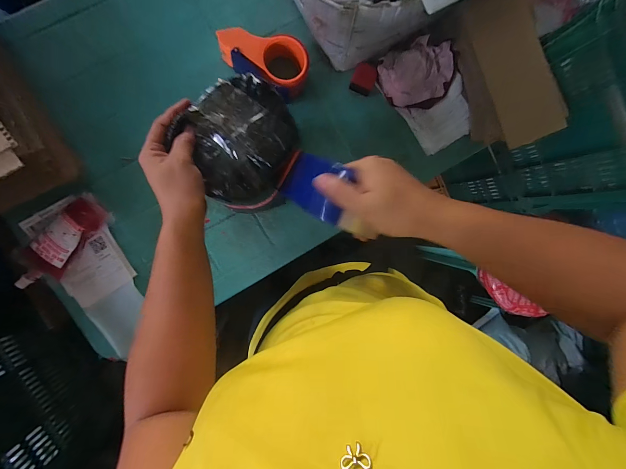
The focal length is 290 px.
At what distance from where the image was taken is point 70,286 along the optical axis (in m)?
0.516

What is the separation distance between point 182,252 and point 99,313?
35.9 centimetres

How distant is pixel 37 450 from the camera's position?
529 millimetres

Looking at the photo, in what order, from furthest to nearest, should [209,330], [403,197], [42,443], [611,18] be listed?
[42,443] → [611,18] → [209,330] → [403,197]

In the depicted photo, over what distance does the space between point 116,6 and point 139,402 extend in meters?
0.640

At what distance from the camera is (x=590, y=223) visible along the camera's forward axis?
1037mm

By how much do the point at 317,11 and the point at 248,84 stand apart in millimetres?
233

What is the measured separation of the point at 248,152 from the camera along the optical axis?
0.332m

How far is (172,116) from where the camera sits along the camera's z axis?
32.5 cm

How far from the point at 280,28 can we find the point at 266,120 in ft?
1.167

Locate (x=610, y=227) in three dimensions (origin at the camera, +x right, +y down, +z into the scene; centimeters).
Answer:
(105.2, -2.6, 103.1)

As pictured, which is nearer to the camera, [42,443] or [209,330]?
[209,330]

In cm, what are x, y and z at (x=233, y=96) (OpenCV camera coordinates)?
(-9.1, -15.8, 33.2)

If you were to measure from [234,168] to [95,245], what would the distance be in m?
0.369

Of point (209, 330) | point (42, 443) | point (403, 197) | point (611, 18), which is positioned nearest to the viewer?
point (403, 197)

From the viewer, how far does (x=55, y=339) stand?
24.90 inches

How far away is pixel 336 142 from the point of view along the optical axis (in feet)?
1.867

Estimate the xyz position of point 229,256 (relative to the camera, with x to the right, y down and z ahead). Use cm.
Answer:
(-15.9, 4.3, 55.7)

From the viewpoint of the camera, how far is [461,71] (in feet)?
1.862

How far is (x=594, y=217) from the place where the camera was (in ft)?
3.340

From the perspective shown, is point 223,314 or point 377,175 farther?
point 223,314

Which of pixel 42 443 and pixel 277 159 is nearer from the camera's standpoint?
pixel 277 159

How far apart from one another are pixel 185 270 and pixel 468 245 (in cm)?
27.7
